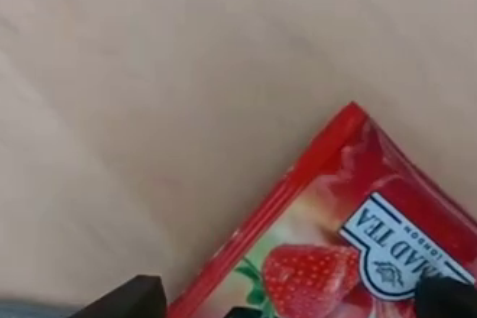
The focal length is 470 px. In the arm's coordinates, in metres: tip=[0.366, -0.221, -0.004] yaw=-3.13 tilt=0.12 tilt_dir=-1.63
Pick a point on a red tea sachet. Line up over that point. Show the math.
Red tea sachet: at (349, 310)
Going straight down, the gripper lands at: (291, 287)
Offset right in the image: about 0.011 m
Offset up in the image: about 0.001 m
Image right, in the arm's axes = (cos(yaw), sin(yaw)) = (cos(-3.13), sin(-3.13)) = (-1.000, -0.012)
Image up, in the arm's axes = (-sin(yaw), cos(yaw)) = (0.012, -1.000)
Move = offset right * image right + offset up * image up = 0.011 * (-1.000, -0.012) + 0.001 * (0.012, -1.000) = (-0.011, -0.001) m
Target = tip + move = (0.366, -0.221) + (-0.011, -0.001) = (0.355, -0.222) m
Distance to move = sqrt((-0.011)^2 + (-0.001)^2) = 0.011 m
Lined up before moving (within 0.02 m)? 0.011 < 0.02, so yes
